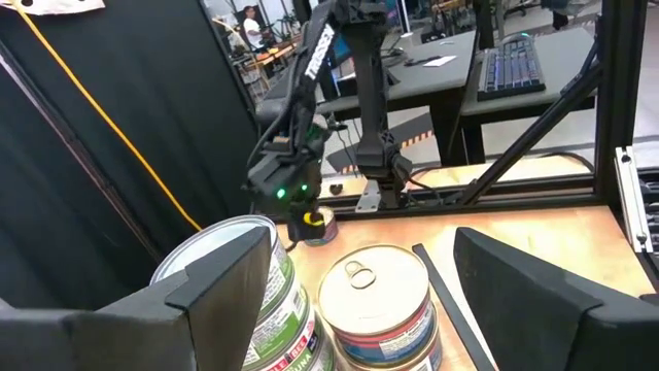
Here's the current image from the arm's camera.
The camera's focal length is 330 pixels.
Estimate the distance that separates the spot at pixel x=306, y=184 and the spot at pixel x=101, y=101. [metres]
1.427
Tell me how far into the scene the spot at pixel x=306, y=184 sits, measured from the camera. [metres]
0.507
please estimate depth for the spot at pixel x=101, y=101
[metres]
1.466
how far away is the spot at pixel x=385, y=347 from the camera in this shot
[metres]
0.236
